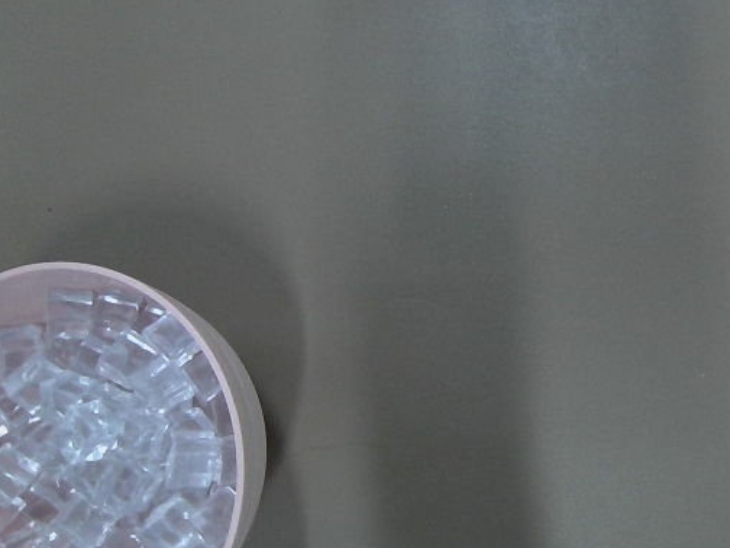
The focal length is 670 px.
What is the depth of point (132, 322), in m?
0.363
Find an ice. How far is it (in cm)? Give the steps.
Pixel: (165, 332)
Edges: (155, 322), (190, 357)
Span in the image = √((190 − 155)² + (357 − 322)²) = 49 px
Physical span ≈ 2.4 cm
Distance from the camera = focal length × physical span ÷ span in the image = 670 × 2.4 ÷ 49 = 32.8 cm
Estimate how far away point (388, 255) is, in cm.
40.1
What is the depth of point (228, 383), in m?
0.311
